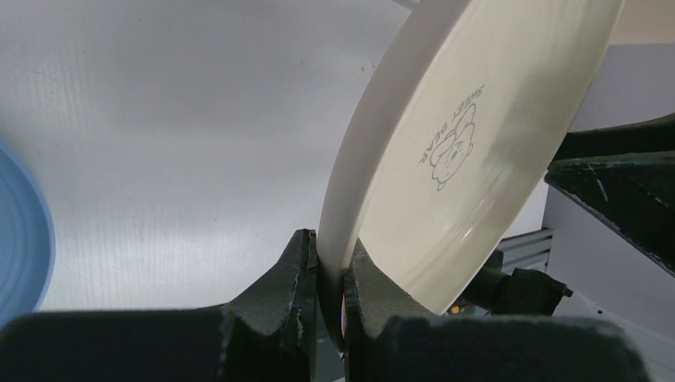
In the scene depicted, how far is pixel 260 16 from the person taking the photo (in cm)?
34.2

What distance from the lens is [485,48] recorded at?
5.89 inches

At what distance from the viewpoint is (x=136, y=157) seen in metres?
0.303

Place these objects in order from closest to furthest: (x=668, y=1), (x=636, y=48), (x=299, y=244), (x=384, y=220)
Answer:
1. (x=299, y=244)
2. (x=384, y=220)
3. (x=668, y=1)
4. (x=636, y=48)

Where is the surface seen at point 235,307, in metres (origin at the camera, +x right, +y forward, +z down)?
(-0.020, 0.077, 0.022)

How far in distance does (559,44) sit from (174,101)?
0.865 feet

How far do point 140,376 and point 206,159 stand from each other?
32.4 centimetres

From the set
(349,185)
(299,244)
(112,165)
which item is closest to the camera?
(349,185)

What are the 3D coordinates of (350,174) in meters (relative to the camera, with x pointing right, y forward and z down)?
(0.003, 0.099, -0.004)

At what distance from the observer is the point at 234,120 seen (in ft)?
1.136

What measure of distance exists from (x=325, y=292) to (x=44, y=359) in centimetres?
6.8

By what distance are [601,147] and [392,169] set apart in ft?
0.576

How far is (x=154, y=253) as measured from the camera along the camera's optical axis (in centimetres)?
32.6

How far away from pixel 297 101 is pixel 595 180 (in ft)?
0.854

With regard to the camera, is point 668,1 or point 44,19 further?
point 668,1

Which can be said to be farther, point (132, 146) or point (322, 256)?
point (132, 146)

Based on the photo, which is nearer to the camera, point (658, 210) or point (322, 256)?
point (322, 256)

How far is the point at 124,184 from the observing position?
301mm

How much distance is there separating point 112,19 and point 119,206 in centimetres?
13.4

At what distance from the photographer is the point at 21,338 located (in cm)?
3.2

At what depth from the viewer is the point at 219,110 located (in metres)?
0.336

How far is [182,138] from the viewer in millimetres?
322

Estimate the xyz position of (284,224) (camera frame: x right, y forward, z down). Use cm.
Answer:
(-5.3, 40.1, 3.4)
